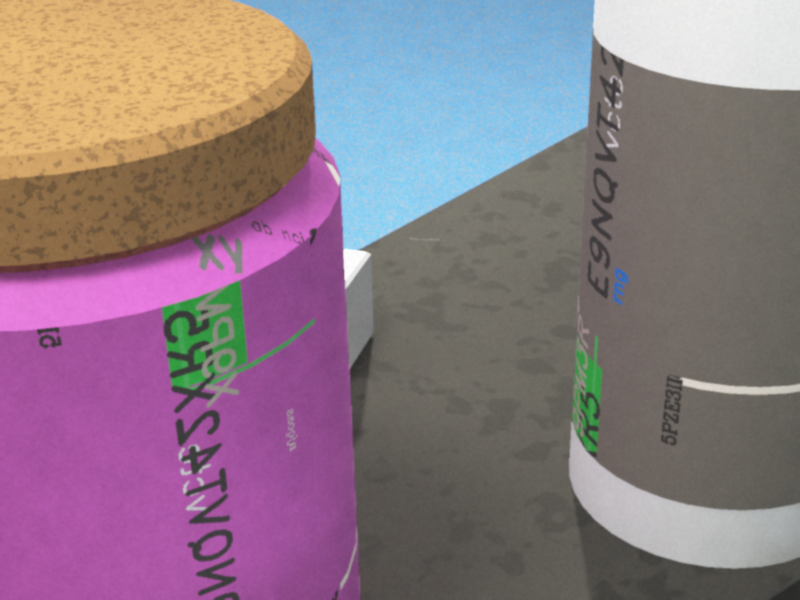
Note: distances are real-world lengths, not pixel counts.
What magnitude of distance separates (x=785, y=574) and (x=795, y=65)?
0.107 m

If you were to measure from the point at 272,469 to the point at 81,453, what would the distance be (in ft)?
0.093

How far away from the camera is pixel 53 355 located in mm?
152

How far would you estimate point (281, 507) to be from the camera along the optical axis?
18.1 cm

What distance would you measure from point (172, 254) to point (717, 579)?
0.149 m

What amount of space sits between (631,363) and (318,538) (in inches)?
3.27

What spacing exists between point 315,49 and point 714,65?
7.770ft

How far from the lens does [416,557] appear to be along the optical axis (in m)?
0.265

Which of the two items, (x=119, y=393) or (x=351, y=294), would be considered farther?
(x=351, y=294)

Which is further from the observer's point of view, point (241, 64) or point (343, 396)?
point (343, 396)

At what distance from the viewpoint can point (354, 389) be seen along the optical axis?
320 millimetres

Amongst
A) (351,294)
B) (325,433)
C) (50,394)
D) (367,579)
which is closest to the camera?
(50,394)

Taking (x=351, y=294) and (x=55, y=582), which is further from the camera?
(x=351, y=294)

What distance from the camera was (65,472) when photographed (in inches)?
6.33

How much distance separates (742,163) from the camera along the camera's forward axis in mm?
217

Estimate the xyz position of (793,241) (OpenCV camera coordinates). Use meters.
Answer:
(0.069, -0.010, 0.223)

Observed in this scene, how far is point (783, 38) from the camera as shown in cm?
20.6

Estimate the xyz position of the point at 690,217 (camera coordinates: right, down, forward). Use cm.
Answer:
(5.1, -1.5, 22.6)

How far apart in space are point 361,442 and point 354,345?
3.5 centimetres

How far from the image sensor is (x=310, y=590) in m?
0.194

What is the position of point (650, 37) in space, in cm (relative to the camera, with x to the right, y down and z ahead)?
(4.3, -4.5, 21.7)

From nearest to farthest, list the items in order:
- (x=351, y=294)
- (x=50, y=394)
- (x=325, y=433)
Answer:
1. (x=50, y=394)
2. (x=325, y=433)
3. (x=351, y=294)

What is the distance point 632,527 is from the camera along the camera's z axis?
0.868ft
